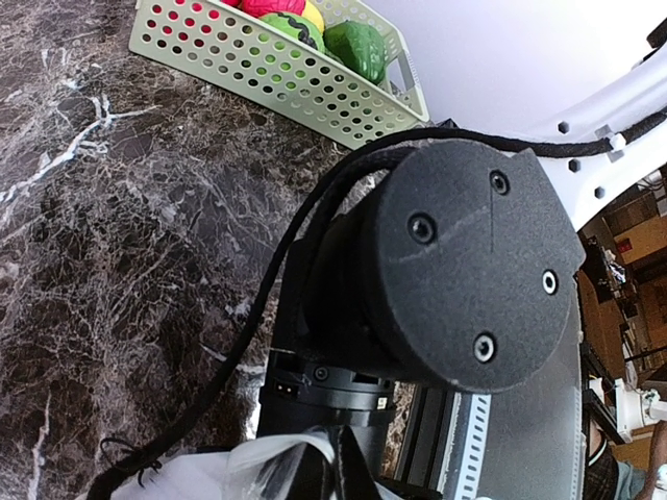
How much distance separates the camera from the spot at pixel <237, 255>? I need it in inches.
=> 9.6 in
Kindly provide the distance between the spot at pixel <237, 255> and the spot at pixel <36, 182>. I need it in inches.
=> 5.8 in
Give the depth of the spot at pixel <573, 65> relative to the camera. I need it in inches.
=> 18.0 in
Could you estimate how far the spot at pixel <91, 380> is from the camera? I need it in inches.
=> 6.1 in
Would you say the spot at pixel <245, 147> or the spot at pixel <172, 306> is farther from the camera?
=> The spot at pixel <245, 147>
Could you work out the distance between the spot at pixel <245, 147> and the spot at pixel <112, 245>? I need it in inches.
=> 5.5 in
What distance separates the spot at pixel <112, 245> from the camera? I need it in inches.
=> 7.5 in
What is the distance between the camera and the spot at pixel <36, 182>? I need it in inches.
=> 6.7 in
